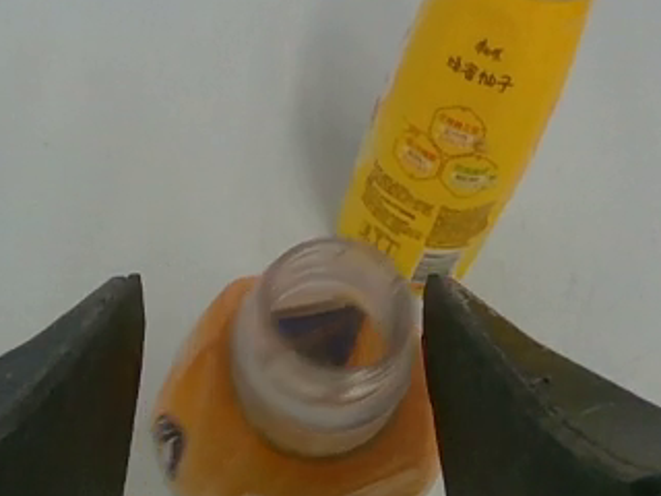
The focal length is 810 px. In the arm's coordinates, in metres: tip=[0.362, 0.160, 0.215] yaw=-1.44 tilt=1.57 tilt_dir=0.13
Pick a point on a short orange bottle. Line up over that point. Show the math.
Short orange bottle: pixel (300, 470)
Going straight down, the gripper lands at: (278, 314)
Offset right in the picture ≈ 0.005 m
Offset up in the picture ≈ -0.024 m
Picture right, in the arm's axes = (cos(yaw), sin(yaw)) = (cos(-1.44), sin(-1.44)) = (0.130, -0.991)
Picture up, in the arm's axes = (-sin(yaw), cos(yaw)) = (0.991, 0.130)
Move = offset right × picture right + offset up × picture up = 0.005 × (0.130, -0.991) + (-0.024) × (0.991, 0.130) = (-0.023, -0.008) m
New position = tip + move = (0.362, 0.160) + (-0.023, -0.008) = (0.339, 0.152) m
Length of the move = √((-0.023)² + (-0.008)²) = 0.024 m
Lined up before the move (within 0.02 m)? 0.024 ≥ 0.02, so no
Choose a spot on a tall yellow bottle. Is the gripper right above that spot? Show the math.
Tall yellow bottle: pixel (476, 108)
Going straight down, the gripper lands at: (278, 314)
Offset right in the picture ≈ 0.074 m
Offset up in the picture ≈ 0.124 m
Picture right, in the arm's axes = (cos(yaw), sin(yaw)) = (cos(-1.44), sin(-1.44)) = (0.130, -0.991)
Picture up, in the arm's axes = (-sin(yaw), cos(yaw)) = (0.991, 0.130)
Move = offset right × picture right + offset up × picture up = 0.074 × (0.130, -0.991) + 0.124 × (0.991, 0.130) = (0.133, -0.057) m
New position = tip + move = (0.362, 0.160) + (0.133, -0.057) = (0.495, 0.103) m
Length of the move = √(0.133² + (-0.057)²) = 0.145 m
Lined up (within 0.02 m)? 0.145 ≥ 0.02, so no
